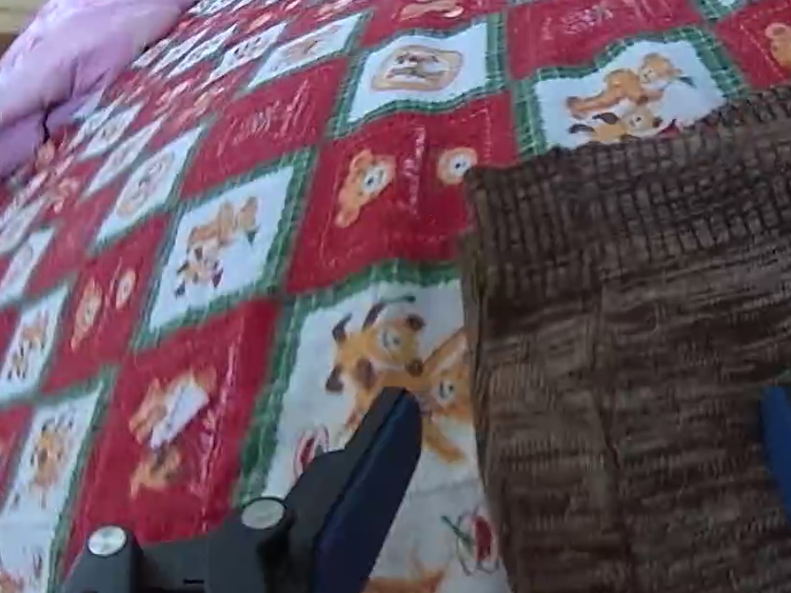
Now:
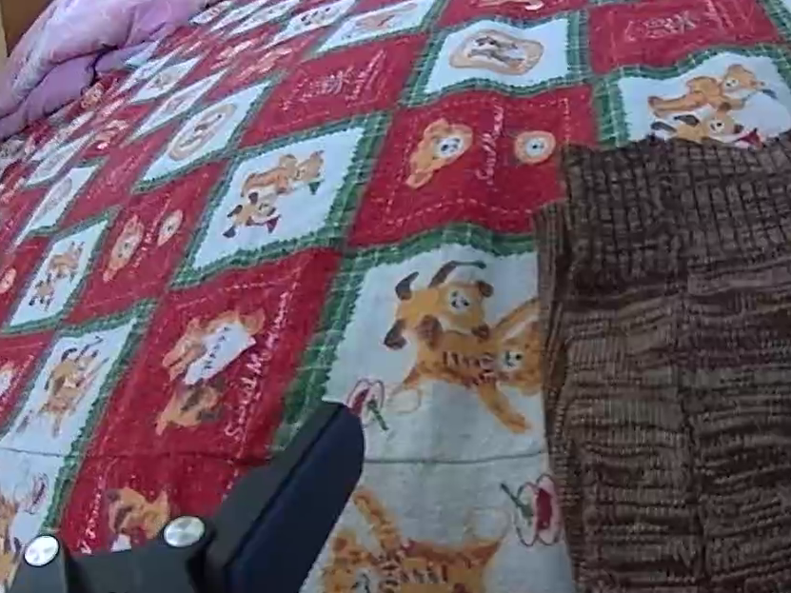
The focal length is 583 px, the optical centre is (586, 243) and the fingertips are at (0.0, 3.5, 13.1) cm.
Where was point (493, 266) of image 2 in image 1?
[423, 297]
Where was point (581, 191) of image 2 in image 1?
[488, 215]
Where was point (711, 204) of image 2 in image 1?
[621, 212]
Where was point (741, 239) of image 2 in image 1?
[654, 247]
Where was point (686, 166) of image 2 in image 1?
[593, 174]
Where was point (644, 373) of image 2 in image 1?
[564, 397]
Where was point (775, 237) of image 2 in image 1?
[688, 242]
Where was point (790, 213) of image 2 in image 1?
[703, 214]
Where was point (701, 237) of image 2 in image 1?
[612, 248]
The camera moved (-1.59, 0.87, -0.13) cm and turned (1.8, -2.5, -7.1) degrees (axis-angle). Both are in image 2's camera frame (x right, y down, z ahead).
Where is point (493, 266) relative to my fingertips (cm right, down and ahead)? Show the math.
In image 1: (423, 297)
Lens distortion: too large to triangulate
Depth ≈ 16.7 cm
Right of the camera = (x - centre x) · depth / focal length = (493 - 586) · 16.7 / 583 = -2.7 cm
Down from the camera = (y - centre y) · depth / focal length = (266 - 243) · 16.7 / 583 = 0.7 cm
From the fingertips = (right, down, depth) - fingertips = (-2.7, 0.7, 16.7) - (0.0, 3.5, 13.1) = (-2.7, -2.8, 3.6) cm
Is that point where the fingertips would close? no
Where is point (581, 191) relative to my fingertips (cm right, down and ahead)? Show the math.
In image 1: (488, 215)
Lens distortion: small
With the camera's turn undone = (488, 215) rotated by (-1.8, 2.5, 7.1) degrees = (517, 223)
Shift in x = 517 - 581 = -64 px
Pixels from centre = 517 - 586 = -69 px
Depth = (focal length · move right - pixels from centre · move ahead) / shift = (583 · (-1.59) - (-69) · (-0.13)) / (-64) = (-926.97 - 8.97) / (-64) = -935.94 / (-64) = 14.6 cm
Right of the camera = (x - centre x) · depth / focal length = (581 - 586) · 14.6 / 583 = -0.1 cm
Down from the camera = (y - centre y) · depth / focal length = (191 - 243) · 14.6 / 583 = -1.3 cm
From the fingertips = (right, down, depth) - fingertips = (-0.1, -1.3, 14.6) - (0.0, 3.5, 13.1) = (-0.1, -4.8, 1.5) cm
Is that point where the fingertips would close? no
